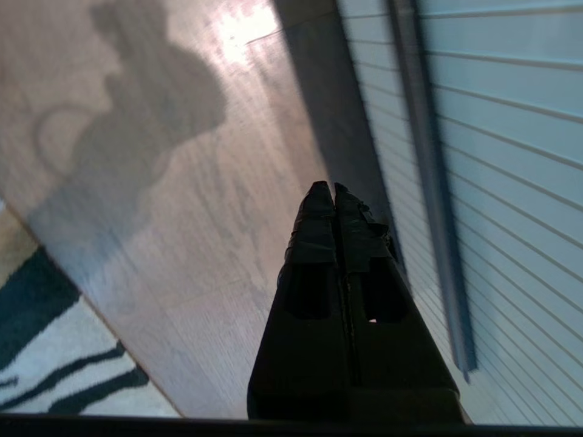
Input: Does the point at (484,169) appear closer to the camera than the point at (302,144) in this picture?
Output: Yes.
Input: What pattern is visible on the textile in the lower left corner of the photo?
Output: Dark and light stripes
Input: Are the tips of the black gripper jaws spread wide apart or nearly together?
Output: Nearly together
Input: How far from the camera would you say the point at (15,340) is?
Output: 57.4cm or so.
Input: Estimate the distance from the camera to the handle at (427,169).
Output: Maybe 28.7cm.
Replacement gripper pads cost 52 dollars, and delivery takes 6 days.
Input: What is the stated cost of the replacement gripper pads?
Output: The replacement gripper pads cost 52 dollars.
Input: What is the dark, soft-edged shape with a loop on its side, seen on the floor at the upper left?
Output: It is a shadow cast on the floor.
